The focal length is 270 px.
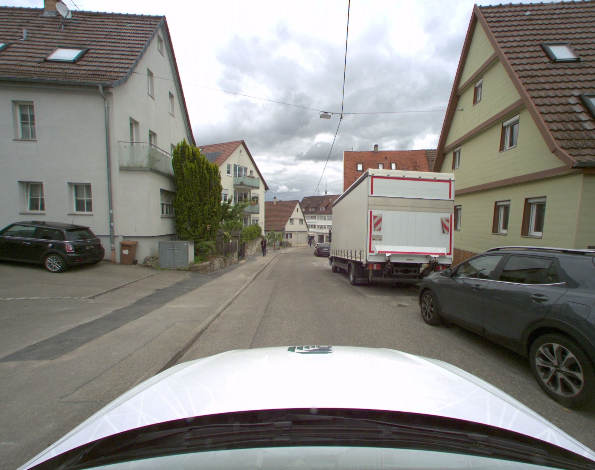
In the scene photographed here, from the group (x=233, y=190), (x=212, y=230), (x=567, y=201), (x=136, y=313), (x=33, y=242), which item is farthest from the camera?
(x=233, y=190)

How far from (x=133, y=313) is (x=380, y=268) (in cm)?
655

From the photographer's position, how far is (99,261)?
10345 millimetres

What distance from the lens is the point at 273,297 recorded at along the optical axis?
25.4 ft

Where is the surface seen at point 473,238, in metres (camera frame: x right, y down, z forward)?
(7.33, 0.12, 11.13)

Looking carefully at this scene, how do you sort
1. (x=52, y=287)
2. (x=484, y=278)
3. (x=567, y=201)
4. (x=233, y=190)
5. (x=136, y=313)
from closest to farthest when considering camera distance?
(x=484, y=278)
(x=136, y=313)
(x=567, y=201)
(x=52, y=287)
(x=233, y=190)

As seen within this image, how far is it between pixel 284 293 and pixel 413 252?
3.93 m

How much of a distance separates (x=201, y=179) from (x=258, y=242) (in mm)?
18126

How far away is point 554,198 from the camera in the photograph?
707 cm

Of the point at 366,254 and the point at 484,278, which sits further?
the point at 366,254

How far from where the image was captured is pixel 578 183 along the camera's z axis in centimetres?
639

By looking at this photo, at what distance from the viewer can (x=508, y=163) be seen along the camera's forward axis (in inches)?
352

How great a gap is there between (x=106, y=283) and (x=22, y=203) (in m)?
5.98

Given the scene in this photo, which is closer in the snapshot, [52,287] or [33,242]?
[52,287]

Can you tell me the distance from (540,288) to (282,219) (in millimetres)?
56000

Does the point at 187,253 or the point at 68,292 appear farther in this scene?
the point at 187,253

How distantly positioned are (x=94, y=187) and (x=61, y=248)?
2866mm

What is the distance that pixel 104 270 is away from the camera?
9.50 m

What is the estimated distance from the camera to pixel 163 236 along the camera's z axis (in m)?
12.4

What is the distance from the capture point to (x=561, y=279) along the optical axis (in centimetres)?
273

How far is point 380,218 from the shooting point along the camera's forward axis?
768cm

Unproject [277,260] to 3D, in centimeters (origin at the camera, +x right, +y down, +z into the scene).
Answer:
(-167, 212, 2258)

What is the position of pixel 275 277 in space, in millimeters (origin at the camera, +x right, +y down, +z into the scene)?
(-989, 1865, 12017)
